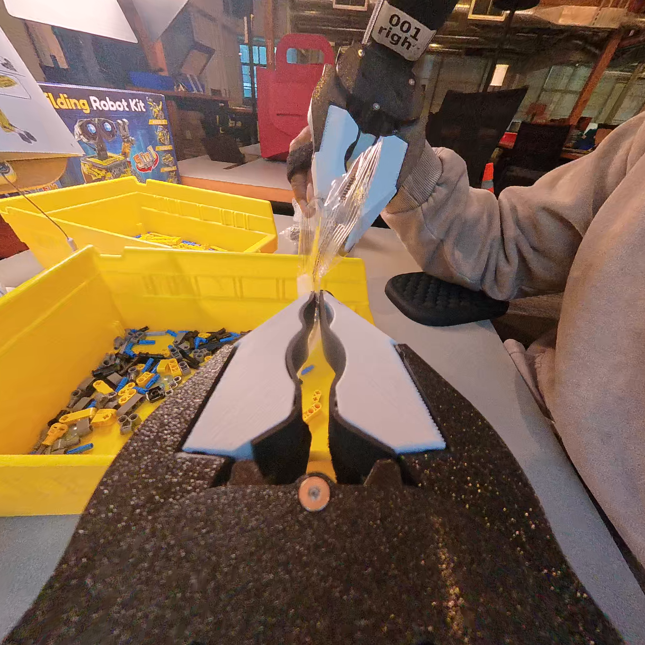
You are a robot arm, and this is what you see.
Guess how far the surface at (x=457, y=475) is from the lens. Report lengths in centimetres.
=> 5.9 cm, roughly.
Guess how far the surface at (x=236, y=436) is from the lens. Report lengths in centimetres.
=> 6.7 cm, roughly.
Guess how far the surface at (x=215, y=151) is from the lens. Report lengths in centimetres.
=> 92.0 cm, roughly.
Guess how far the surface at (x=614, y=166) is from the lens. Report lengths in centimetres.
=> 26.8 cm, roughly.
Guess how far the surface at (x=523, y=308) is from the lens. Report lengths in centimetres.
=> 53.1 cm, roughly.
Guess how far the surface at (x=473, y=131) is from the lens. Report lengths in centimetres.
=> 100.6 cm, roughly.
